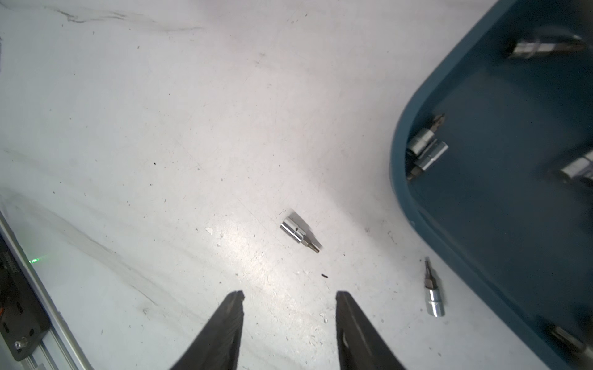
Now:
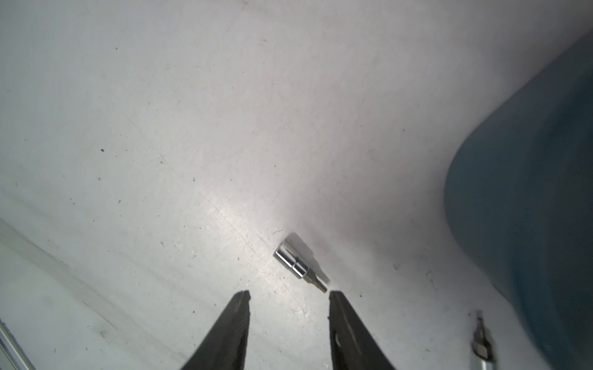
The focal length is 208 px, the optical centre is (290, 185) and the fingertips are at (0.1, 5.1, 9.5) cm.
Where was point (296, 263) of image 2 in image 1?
[296, 232]
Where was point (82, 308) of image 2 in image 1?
[129, 290]
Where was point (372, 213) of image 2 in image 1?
[347, 192]
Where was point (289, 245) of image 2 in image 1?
[292, 221]
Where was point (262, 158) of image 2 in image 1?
[270, 161]
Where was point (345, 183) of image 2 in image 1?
[327, 174]
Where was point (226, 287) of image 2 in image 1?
[245, 259]
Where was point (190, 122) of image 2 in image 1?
[219, 140]
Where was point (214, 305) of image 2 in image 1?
[236, 275]
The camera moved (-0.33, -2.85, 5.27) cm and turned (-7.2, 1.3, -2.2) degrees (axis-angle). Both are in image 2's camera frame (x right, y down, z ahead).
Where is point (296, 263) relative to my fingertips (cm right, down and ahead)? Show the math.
In image 1: (296, 232)
Lens distortion: small
With the camera's turn undone = (296, 232) rotated by (7.2, -1.3, 2.2) degrees = (290, 205)
Disparity in y = 205 − 263 = -58 px
Pixels from centre = 205 − 185 = 20 px
Depth = (focal length × move down − pixels from centre × move ahead) ÷ disparity = (208 × (-2.85) − 20 × 5.27) ÷ (-58) = (-592.8 − 105.4) ÷ (-58) = -698.2 ÷ (-58) = 12.0 cm
Right of the camera ≈ 0.4 cm
Down from the camera ≈ 4.2 cm
Offset = (right, down, depth) − fingertips = (0.4, 4.2, 12.0) − (0.1, 5.1, 9.5) = (0.3, -0.9, 2.5) cm
Would the fingertips close on that exact spot? no
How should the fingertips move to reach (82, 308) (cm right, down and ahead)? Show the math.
In image 1: (129, 290)
Lens distortion: small
With the camera's turn undone = (129, 290) rotated by (7.2, -1.3, 2.2) degrees = (127, 255)
Disparity in y = 255 − 308 = -53 px
Pixels from centre = 255 − 185 = 70 px
Depth = (focal length × move down − pixels from centre × move ahead) ÷ disparity = (208 × (-2.85) − 70 × 5.27) ÷ (-53) = (-592.8 − 368.9) ÷ (-53) = -961.7 ÷ (-53) = 18.1 cm
Right of the camera ≈ -18.2 cm
Down from the camera ≈ 10.0 cm
Offset = (right, down, depth) − fingertips = (-18.2, 10.0, 18.1) − (0.1, 5.1, 9.5) = (-18.3, 4.9, 8.6) cm
Would the fingertips close on that exact spot? no
